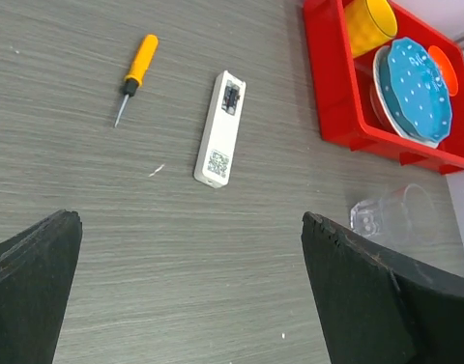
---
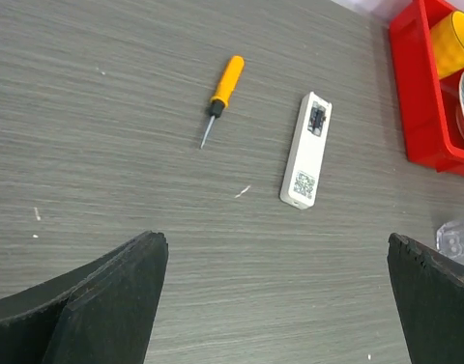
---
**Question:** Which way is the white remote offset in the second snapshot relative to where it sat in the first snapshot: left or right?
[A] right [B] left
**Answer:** [A]

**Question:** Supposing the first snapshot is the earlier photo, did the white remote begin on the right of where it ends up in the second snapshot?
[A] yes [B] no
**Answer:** [B]

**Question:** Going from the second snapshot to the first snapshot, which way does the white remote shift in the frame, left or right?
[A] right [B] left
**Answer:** [B]

